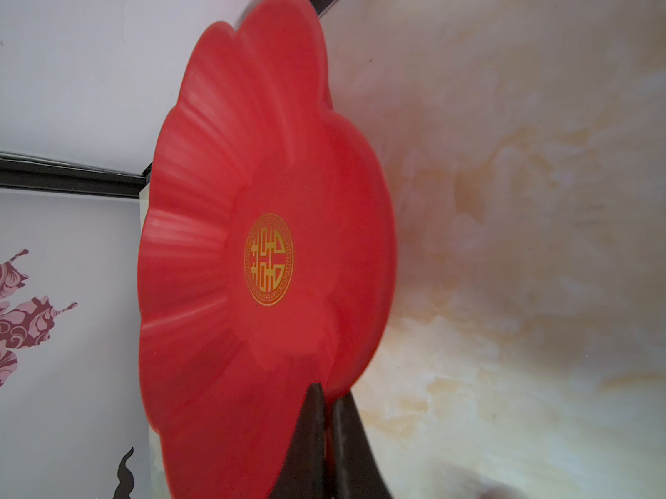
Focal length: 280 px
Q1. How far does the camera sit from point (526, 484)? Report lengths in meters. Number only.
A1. 0.103

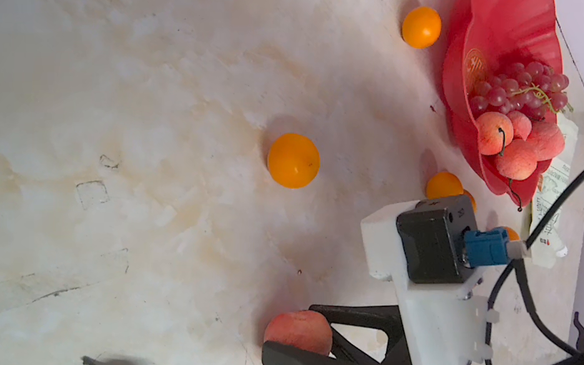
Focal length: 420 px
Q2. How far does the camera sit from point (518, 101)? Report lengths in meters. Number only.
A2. 0.440

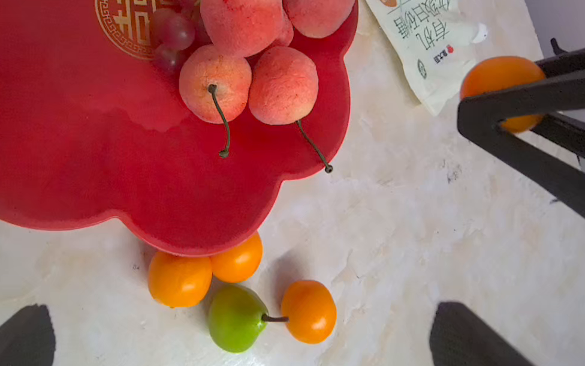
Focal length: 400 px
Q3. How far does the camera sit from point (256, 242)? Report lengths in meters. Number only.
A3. 0.234

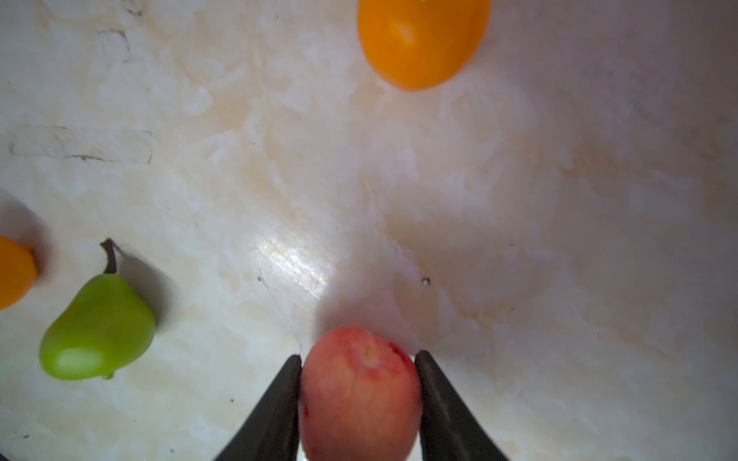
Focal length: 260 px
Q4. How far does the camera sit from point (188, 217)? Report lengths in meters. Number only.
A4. 0.106

